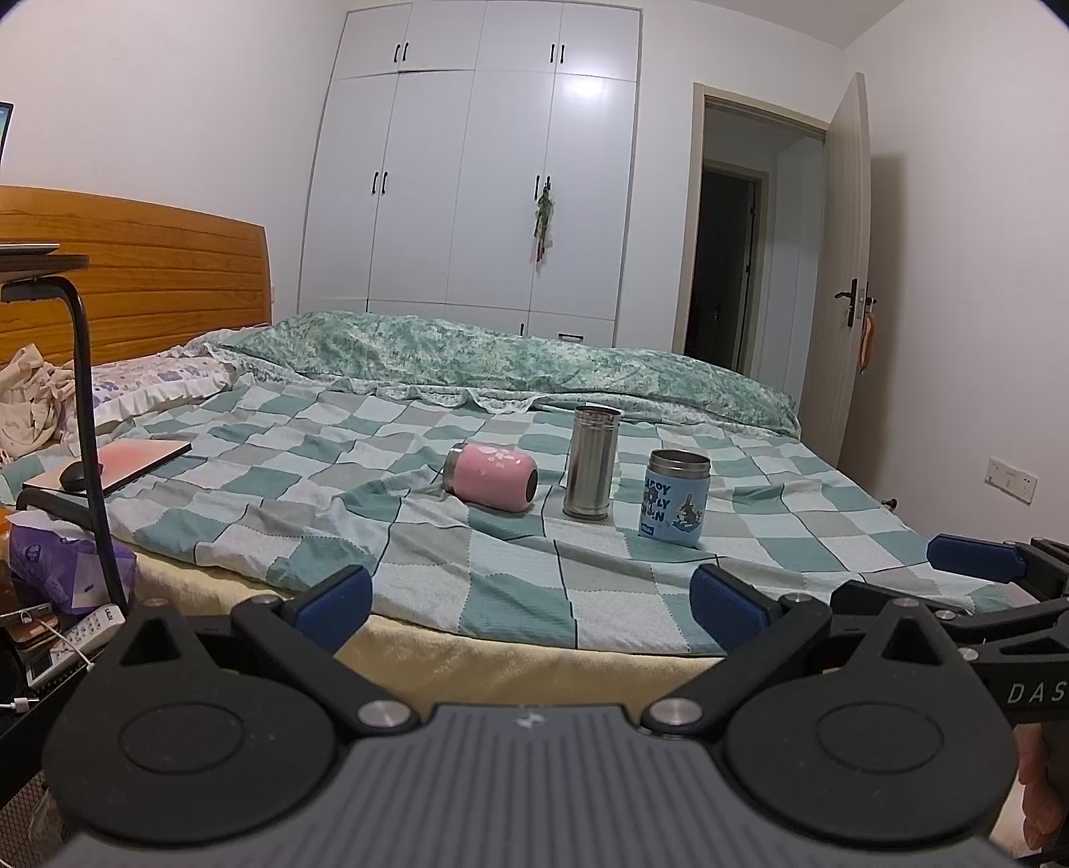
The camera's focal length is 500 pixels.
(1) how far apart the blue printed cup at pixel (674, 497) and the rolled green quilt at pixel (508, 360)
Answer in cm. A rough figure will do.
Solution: Just about 90 cm.
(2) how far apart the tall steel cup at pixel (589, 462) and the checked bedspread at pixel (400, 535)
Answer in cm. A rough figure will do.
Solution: Just about 27 cm.
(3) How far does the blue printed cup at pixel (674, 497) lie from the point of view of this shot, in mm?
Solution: About 581 mm from the camera.
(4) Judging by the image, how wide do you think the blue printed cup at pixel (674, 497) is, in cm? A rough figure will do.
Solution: 8 cm
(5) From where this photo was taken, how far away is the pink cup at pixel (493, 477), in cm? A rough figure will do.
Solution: Close to 66 cm.
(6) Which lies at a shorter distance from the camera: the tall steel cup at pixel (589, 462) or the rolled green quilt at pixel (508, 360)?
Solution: The tall steel cup is closer to the camera.
